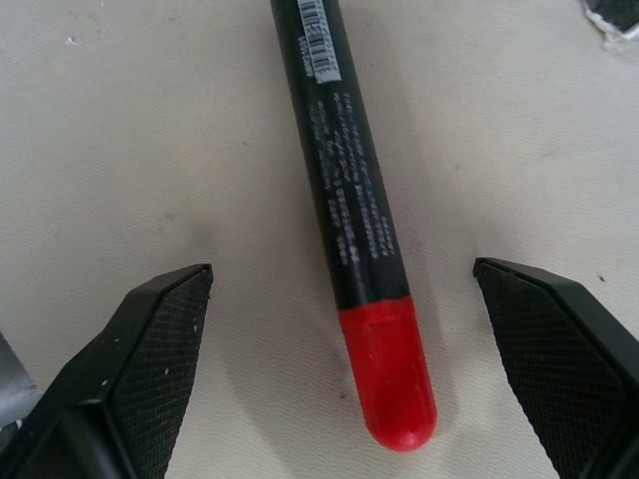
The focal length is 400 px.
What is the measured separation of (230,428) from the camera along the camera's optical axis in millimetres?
99

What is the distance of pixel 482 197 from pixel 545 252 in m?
0.02

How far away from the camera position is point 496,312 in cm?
8.8

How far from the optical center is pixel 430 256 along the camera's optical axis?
0.348 ft

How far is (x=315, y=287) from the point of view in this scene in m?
0.10

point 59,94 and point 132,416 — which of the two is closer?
point 132,416

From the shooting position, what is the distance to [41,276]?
0.350 ft

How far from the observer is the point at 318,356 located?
0.10m

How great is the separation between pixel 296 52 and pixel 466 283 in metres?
0.07

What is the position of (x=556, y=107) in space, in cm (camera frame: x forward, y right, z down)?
(11.4, 7.1, -3.9)

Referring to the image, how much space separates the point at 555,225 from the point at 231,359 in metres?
0.10

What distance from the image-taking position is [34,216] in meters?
0.11

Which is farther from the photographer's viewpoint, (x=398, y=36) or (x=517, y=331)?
(x=398, y=36)

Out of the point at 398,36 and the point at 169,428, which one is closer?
the point at 169,428

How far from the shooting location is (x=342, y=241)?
91mm

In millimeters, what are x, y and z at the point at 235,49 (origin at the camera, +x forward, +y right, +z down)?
(115, -23, -56)

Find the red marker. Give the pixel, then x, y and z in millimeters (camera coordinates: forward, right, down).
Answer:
(349, 209), at (91, 8, -7)

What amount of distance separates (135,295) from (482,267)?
0.07 m
